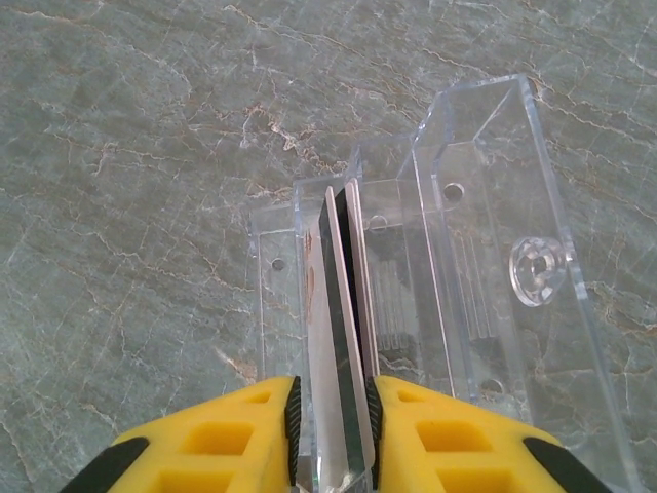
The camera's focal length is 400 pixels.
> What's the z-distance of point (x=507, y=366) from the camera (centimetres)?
17.7
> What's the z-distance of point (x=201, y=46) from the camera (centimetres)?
24.7
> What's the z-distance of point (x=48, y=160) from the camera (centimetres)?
23.4
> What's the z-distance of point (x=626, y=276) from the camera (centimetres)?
18.3
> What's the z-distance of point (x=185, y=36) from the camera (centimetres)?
25.1
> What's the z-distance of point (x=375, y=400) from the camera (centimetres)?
8.2
